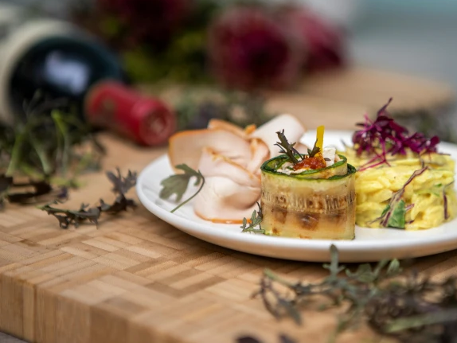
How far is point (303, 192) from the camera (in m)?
0.897
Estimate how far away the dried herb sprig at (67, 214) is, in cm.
96.1
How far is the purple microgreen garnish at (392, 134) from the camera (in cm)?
97.1
